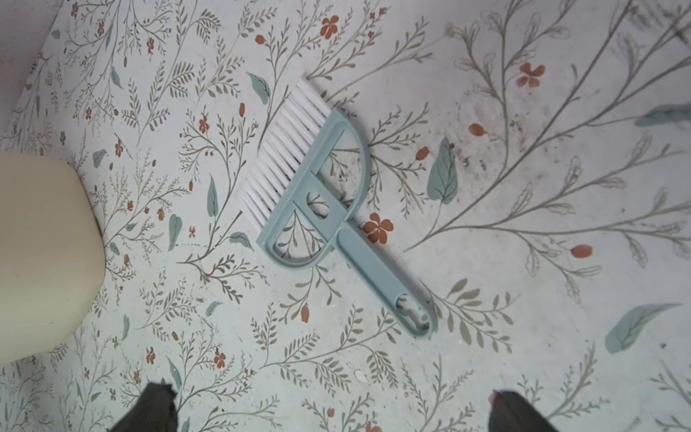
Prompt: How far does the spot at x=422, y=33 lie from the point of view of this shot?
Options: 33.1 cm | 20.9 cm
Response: 20.9 cm

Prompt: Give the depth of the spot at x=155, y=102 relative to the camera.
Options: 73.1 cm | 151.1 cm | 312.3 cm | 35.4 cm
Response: 35.4 cm

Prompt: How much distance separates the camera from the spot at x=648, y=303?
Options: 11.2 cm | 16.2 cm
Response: 16.2 cm

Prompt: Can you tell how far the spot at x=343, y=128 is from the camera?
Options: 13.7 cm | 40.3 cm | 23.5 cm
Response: 23.5 cm

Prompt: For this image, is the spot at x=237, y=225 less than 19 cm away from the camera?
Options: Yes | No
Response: No

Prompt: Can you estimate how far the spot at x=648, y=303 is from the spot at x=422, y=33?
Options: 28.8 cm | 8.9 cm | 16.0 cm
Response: 16.0 cm

